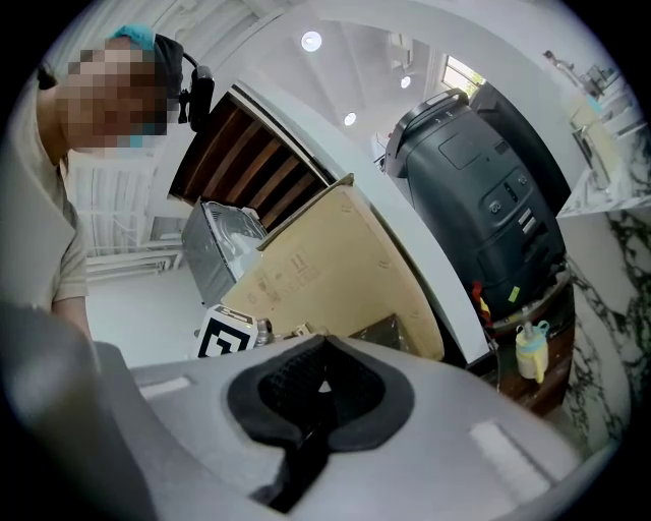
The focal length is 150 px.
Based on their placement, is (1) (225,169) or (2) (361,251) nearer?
(2) (361,251)

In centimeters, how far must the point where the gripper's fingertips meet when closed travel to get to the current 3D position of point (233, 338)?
10.5

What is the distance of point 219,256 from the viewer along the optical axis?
0.850m

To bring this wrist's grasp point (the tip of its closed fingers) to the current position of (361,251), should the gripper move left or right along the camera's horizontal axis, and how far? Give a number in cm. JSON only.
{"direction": "right", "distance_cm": 7.1}

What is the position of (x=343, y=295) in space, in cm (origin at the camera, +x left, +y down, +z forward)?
(-3.3, 7.3, 30.7)

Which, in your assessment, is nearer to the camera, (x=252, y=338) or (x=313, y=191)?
(x=252, y=338)

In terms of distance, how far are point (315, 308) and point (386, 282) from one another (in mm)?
160

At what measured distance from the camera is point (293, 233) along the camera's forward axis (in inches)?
11.91

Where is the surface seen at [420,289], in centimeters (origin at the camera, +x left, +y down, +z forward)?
(-20.7, 6.6, 30.7)

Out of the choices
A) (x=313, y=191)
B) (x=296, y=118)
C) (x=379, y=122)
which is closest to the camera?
(x=296, y=118)

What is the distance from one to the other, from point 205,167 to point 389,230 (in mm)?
1948

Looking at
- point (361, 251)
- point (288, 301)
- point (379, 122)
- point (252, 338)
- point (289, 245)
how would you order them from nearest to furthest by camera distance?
point (252, 338), point (361, 251), point (289, 245), point (288, 301), point (379, 122)

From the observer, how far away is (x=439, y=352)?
28.7cm

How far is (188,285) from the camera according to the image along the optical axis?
2.056 metres

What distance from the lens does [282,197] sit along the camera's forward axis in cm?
191.4

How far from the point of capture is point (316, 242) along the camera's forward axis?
0.969ft

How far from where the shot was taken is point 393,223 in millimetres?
452

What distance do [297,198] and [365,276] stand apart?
74.39 inches

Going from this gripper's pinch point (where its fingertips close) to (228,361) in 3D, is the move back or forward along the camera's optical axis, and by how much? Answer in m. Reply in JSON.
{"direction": "back", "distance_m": 0.046}

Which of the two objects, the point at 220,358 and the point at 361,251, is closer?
the point at 220,358

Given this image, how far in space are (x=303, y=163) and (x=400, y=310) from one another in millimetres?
1820

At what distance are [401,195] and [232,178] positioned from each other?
1856 mm

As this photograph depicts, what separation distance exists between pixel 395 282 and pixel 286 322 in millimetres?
274

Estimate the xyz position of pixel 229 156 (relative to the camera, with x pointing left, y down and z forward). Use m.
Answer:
(1.053, -1.118, 1.302)

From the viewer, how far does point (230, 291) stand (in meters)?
0.417

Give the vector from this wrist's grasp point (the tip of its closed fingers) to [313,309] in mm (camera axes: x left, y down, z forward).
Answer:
(23, 59, 226)

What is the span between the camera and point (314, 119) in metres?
0.506
